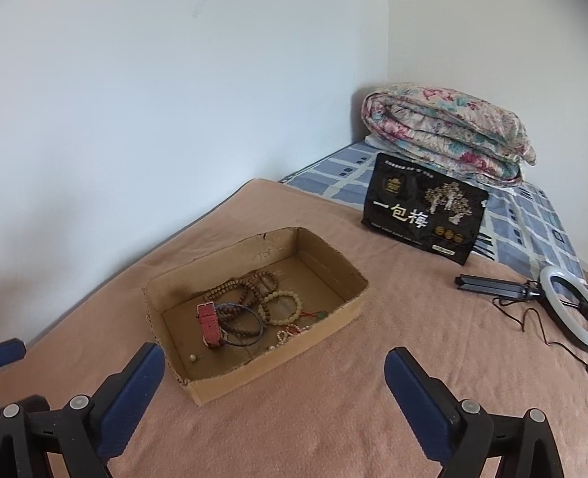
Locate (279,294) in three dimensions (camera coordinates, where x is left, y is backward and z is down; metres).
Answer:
(0.020, -0.391, 0.080)

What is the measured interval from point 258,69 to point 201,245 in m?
0.435

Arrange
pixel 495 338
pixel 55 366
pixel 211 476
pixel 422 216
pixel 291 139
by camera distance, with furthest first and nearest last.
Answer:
pixel 291 139, pixel 422 216, pixel 495 338, pixel 55 366, pixel 211 476

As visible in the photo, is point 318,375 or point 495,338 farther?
point 495,338

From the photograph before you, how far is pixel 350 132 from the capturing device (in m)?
1.124

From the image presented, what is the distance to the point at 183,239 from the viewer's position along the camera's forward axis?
511 millimetres

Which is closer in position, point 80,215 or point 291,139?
point 80,215

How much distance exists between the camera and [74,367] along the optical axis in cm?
26.8

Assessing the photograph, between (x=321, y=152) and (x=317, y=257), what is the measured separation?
25.10 inches

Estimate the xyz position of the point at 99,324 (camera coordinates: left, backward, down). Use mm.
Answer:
(297, -334, 125)

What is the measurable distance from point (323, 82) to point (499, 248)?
723mm

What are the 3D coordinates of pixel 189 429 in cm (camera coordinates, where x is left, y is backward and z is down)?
(11.1, -23.3, 20.5)

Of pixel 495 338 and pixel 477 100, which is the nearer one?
pixel 495 338

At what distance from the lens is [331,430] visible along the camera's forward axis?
0.242 m

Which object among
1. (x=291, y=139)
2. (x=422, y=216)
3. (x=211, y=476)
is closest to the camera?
(x=211, y=476)

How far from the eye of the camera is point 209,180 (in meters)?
0.576

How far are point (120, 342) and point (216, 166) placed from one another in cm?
41.0

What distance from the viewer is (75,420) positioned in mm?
47

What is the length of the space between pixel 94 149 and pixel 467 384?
635 mm

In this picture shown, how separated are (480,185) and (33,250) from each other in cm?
130.7

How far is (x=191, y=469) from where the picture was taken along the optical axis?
195mm

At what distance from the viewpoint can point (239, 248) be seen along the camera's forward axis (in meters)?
0.405

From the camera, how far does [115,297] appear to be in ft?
1.245
